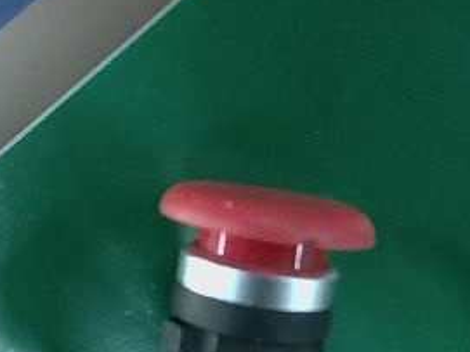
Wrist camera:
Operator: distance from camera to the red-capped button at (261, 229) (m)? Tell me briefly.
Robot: Close to 0.141 m.
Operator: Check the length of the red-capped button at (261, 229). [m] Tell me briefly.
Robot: 0.041 m, roughly.
